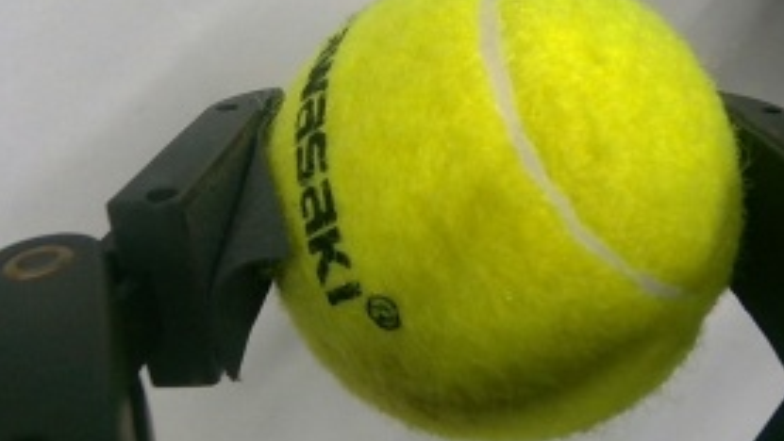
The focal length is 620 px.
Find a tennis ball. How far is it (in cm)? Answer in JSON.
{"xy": [505, 168], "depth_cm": 5.5}
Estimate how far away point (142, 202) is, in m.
0.065
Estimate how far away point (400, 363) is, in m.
0.063
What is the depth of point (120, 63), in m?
0.148
